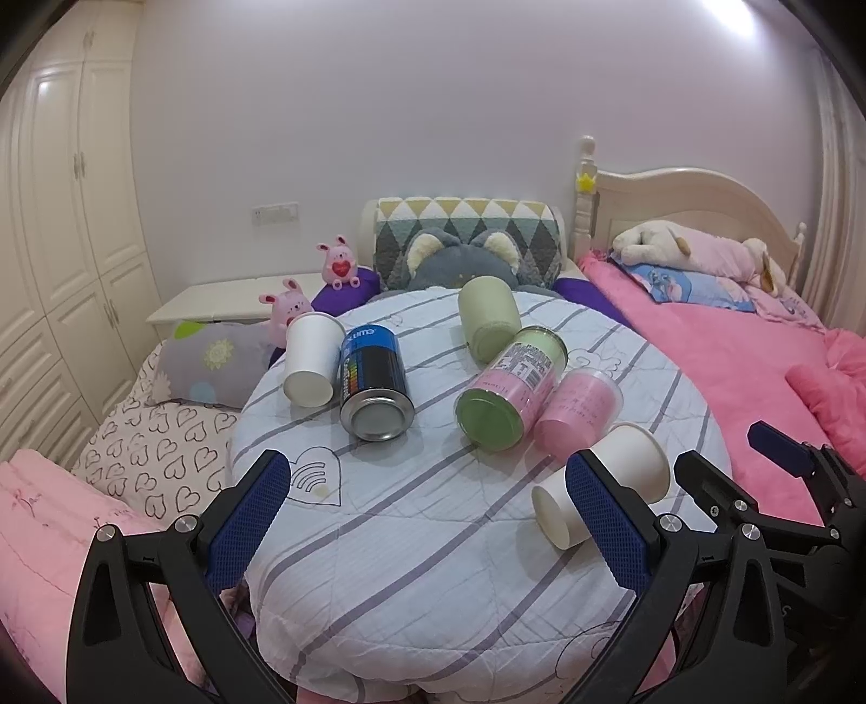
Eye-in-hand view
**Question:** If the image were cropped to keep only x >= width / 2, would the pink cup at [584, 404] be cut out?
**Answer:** No.

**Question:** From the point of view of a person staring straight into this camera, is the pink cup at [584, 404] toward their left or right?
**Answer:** Left.

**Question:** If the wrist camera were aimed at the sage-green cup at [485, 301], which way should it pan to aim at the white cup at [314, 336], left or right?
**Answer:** Left.

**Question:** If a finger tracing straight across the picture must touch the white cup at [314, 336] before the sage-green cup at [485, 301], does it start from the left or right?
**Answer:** Left.

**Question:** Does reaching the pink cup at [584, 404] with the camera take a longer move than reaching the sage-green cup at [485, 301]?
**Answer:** No.

